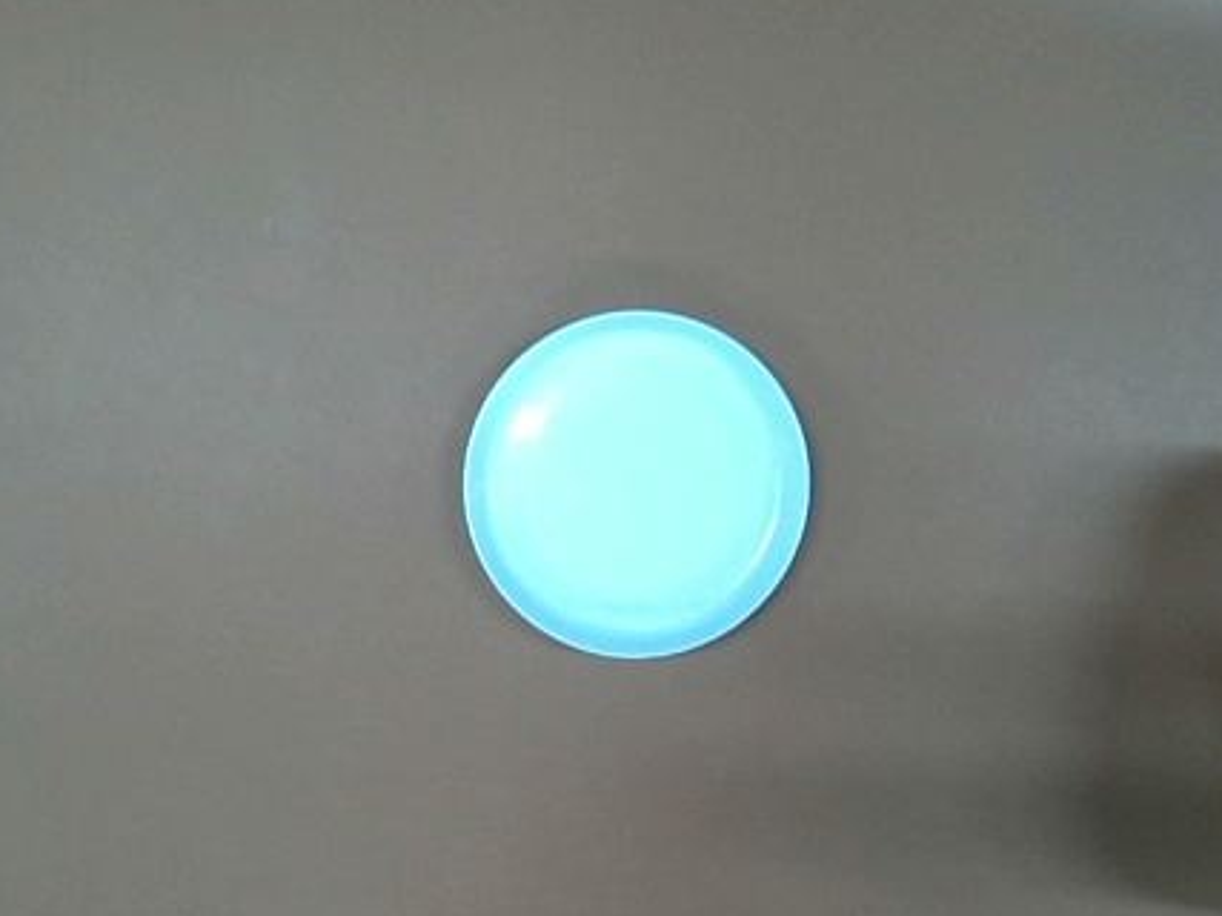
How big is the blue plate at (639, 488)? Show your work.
Real size ~ 18.8 cm
Edges: (638, 310), (638, 659)
Size in pixels = 659 - 310 = 349 px
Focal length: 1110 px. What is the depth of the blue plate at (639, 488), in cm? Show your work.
Depth = focal length * real size / size in pixels = 1110 * 18.8 / 349 = 59.8 cm
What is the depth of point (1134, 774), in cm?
62.5
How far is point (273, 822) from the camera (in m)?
0.647
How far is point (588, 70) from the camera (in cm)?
59.0
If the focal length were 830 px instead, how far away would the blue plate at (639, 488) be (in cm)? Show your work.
Depth = focal length * real size / size in pixels = 830 * 18.8 / 349 = 44.7 cm
